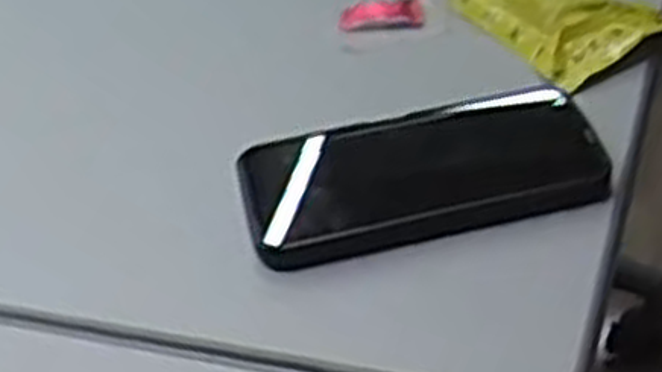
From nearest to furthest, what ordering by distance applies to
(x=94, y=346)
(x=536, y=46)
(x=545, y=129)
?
(x=94, y=346), (x=545, y=129), (x=536, y=46)

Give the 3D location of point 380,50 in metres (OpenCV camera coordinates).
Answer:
(0.029, -0.079, 0.687)

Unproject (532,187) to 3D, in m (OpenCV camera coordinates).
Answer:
(0.094, 0.001, 0.545)

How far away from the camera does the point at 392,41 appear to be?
27.10 inches

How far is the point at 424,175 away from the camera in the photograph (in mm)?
546

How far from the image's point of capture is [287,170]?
577mm

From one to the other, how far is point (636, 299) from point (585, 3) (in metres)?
0.641

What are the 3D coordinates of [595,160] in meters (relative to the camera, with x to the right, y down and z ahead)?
(0.126, -0.012, 0.551)

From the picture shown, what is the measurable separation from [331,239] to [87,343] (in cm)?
11.4

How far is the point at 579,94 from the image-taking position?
0.610 m

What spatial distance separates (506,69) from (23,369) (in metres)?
0.307

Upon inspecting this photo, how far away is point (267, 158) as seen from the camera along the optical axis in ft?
1.898

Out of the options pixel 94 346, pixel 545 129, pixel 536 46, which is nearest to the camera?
pixel 94 346

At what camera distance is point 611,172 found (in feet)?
1.823

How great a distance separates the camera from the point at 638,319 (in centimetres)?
123.0

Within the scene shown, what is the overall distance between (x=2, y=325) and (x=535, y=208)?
0.244m

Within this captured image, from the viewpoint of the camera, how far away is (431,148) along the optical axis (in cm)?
56.1

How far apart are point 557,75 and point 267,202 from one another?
0.175 meters

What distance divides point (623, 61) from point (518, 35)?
0.060 m

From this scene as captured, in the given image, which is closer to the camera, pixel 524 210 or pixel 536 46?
pixel 524 210

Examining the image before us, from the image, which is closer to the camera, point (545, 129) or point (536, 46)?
point (545, 129)

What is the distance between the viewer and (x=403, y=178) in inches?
21.40
